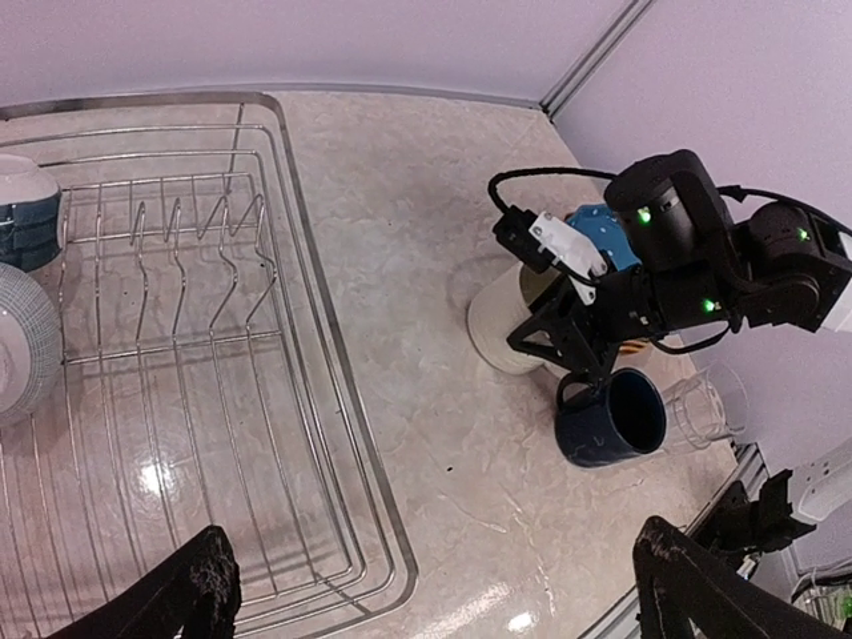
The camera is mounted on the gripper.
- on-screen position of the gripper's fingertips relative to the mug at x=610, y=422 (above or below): Below
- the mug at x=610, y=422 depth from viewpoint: 15.8in
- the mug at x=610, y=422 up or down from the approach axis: Down
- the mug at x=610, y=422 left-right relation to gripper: Right
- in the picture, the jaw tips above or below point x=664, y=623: Above
